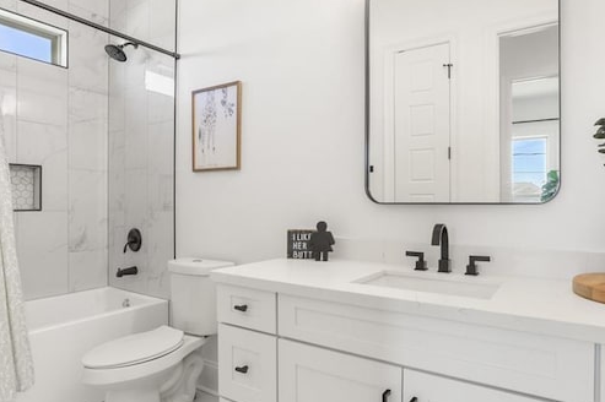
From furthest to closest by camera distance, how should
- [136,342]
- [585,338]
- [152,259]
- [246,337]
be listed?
[152,259]
[136,342]
[246,337]
[585,338]

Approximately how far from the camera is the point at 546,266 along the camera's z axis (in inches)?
49.5

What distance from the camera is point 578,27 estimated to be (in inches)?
48.2

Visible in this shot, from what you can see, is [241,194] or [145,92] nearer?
[241,194]

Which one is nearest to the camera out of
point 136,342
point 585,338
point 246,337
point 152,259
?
point 585,338

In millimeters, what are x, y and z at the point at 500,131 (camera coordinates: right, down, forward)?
(718, -250, 1345)

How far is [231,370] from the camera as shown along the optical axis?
4.65ft

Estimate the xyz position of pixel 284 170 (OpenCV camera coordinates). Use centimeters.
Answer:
(-9, -15, 195)

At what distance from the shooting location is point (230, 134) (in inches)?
85.3

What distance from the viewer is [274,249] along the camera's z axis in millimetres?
1990

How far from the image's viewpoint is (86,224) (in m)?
2.87

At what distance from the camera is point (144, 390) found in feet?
5.93

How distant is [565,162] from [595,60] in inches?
13.3

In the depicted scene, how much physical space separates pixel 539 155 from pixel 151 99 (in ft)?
7.61

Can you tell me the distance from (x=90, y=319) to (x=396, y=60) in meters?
2.08

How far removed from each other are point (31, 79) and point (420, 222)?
8.56ft

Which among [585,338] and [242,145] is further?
[242,145]

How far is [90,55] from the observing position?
2.88 metres

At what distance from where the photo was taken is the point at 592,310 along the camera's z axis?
34.3 inches

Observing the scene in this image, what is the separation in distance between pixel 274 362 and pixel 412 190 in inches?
33.2

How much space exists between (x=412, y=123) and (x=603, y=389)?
1082 mm

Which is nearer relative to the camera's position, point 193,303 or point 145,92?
point 193,303

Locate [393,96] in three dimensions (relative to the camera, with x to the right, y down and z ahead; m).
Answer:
(0.38, -0.44, 1.59)
